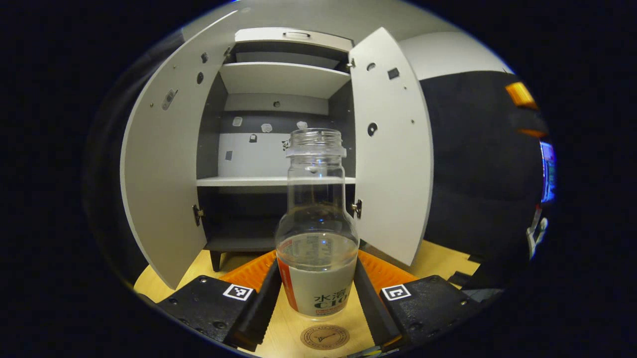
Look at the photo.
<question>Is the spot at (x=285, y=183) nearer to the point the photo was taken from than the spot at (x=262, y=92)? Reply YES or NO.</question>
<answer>YES</answer>
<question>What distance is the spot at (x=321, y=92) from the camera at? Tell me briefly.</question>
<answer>Looks like 63.1 centimeters.</answer>
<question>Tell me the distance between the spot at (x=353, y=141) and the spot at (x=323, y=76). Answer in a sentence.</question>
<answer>They're about 32.2 centimeters apart.</answer>
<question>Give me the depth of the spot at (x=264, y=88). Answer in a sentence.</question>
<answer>The depth is 55.6 centimeters.</answer>
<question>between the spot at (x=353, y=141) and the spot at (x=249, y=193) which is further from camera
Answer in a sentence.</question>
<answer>The spot at (x=249, y=193) is deeper.</answer>
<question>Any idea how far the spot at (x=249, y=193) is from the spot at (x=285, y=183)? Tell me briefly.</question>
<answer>Around 27.6 centimeters, point to point.</answer>
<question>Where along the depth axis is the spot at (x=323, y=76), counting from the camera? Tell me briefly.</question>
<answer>Roughly 48.4 centimeters from the viewpoint.</answer>
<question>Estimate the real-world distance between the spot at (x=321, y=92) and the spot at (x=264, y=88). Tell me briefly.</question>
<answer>Approximately 26.2 centimeters.</answer>
